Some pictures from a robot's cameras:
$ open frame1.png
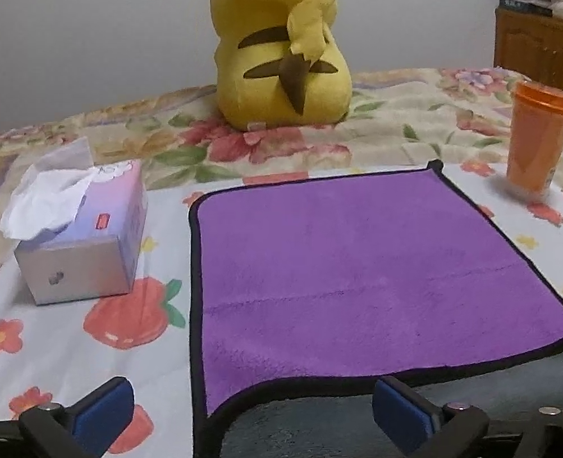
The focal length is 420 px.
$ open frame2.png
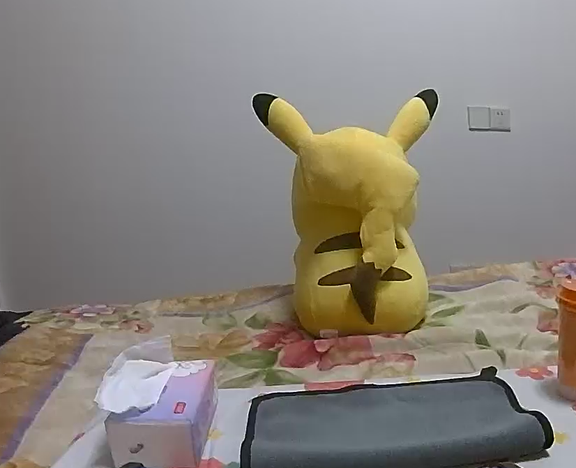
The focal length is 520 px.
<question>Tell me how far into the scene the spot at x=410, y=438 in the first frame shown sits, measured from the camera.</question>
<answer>10.8 cm</answer>
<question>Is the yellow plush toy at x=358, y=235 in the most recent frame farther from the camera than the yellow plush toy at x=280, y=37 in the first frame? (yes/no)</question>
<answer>yes</answer>
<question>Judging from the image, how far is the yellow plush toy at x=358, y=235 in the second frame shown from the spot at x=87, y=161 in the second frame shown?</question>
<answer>129.1 cm</answer>
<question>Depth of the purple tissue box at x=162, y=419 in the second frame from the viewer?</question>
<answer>44.6 cm</answer>
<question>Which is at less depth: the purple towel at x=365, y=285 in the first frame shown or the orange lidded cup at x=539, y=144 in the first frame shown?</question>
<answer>the purple towel</answer>
